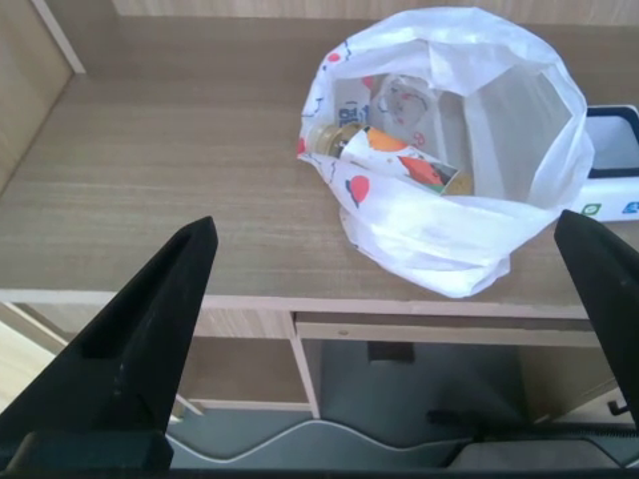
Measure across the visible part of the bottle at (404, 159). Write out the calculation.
True size ≈ 18.0 cm
Edge pixels: (311, 130), (469, 180)
Size in the image = √((469 − 311)² + (180 − 130)²) = 166 px
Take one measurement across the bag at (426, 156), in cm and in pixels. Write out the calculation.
True size ≈ 23.8 cm
Edge pixels: (341, 209), (566, 71)
Size in the image = √((566 − 341)² + (209 − 71)²) = 264 px
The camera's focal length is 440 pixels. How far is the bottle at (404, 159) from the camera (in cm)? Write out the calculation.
Depth = focal length × true size / size in the image = 440 × 18.0 / 166 = 47.7 cm
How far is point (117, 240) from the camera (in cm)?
43.9
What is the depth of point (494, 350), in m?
1.12
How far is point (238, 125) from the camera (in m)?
0.54
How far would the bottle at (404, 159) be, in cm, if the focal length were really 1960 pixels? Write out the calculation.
Depth = focal length × true size / size in the image = 1960 × 18.0 / 166 = 212.5 cm
